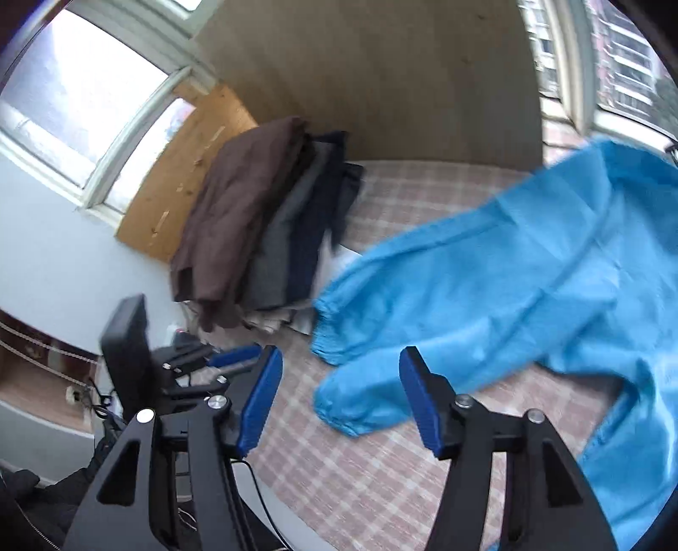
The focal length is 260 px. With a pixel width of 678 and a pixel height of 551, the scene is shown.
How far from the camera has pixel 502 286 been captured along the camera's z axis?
0.740 feet

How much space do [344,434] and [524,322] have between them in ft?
0.766

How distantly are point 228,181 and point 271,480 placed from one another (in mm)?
426

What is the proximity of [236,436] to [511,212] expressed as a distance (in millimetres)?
310

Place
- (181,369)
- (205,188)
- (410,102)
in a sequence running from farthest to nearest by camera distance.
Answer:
(205,188)
(410,102)
(181,369)

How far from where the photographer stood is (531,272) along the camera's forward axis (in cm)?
21.1

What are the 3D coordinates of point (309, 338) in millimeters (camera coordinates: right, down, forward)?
(-40, 76, 346)

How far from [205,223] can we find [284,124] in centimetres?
16.9

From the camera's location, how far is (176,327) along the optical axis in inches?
22.28

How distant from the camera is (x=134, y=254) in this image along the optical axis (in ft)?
1.476

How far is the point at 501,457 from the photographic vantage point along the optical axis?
17.8cm

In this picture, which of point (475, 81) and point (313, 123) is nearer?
point (475, 81)

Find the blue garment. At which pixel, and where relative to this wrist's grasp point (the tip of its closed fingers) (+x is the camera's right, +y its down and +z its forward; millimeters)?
(509, 276), offset (172, -42, 96)

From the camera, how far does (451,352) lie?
0.719 ft

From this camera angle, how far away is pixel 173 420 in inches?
2.61

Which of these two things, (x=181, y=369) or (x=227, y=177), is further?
(x=227, y=177)

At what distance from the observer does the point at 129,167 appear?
1.307ft

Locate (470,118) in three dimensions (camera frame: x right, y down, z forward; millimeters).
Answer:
(160, -200, 242)

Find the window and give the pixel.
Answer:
[76, 98]
